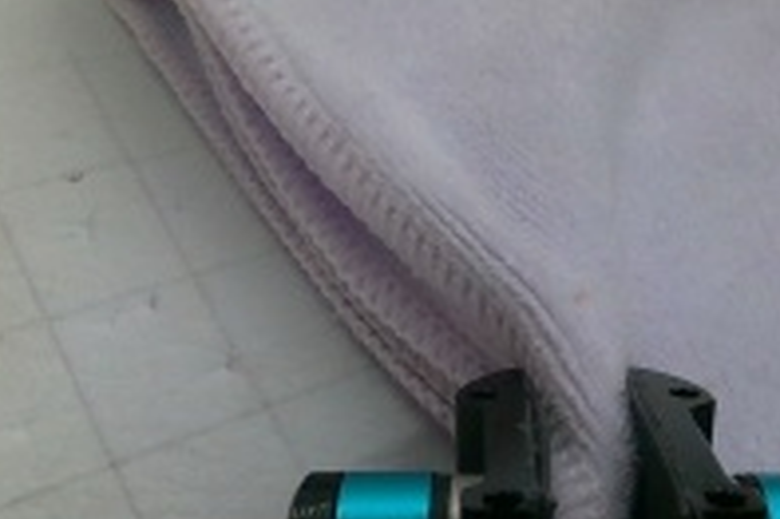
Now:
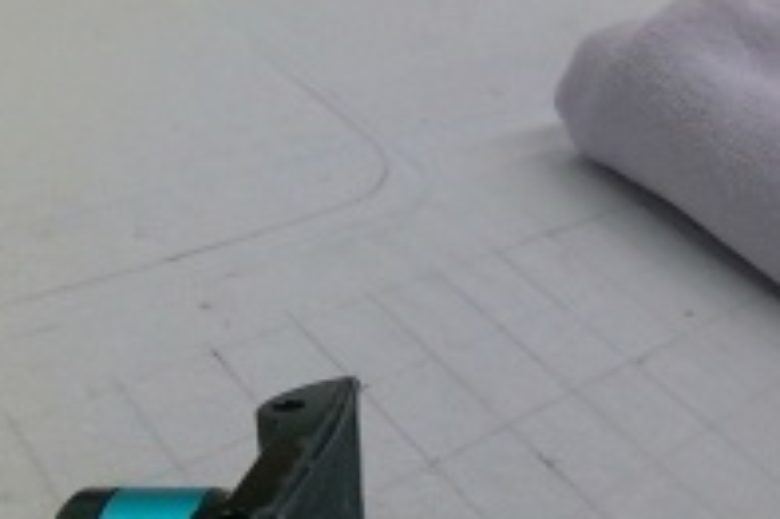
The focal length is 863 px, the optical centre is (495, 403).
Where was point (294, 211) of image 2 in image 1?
out of view
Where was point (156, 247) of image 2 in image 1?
out of view
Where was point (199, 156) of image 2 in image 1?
out of view
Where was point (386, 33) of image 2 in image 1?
out of view
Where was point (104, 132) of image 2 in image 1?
out of view
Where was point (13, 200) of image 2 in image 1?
out of view
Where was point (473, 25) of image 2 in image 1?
out of view
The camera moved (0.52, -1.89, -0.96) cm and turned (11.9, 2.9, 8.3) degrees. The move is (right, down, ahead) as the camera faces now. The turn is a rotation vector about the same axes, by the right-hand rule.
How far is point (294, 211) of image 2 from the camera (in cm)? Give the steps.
Match in image 1: out of view, so can't triangulate
Depth by eye ≈ 21.7 cm
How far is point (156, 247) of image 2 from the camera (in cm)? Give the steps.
Match in image 1: out of view, so can't triangulate
Depth by eye ≈ 19.6 cm
